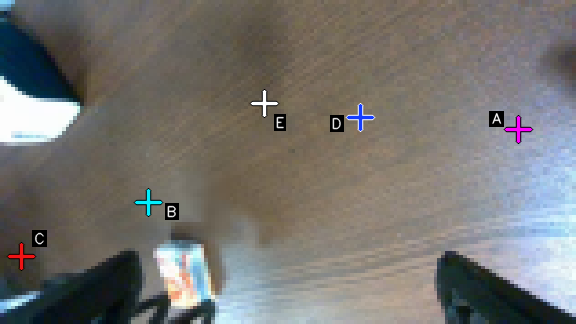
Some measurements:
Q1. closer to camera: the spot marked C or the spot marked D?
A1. the spot marked D

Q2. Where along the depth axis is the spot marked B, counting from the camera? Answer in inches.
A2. 13.1 in

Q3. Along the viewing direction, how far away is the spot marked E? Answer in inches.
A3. 9.6 in

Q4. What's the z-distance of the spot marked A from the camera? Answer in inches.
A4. 7.2 in

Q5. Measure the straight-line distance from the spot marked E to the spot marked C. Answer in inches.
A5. 21.2 in

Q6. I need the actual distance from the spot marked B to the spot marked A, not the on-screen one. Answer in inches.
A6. 13.6 in

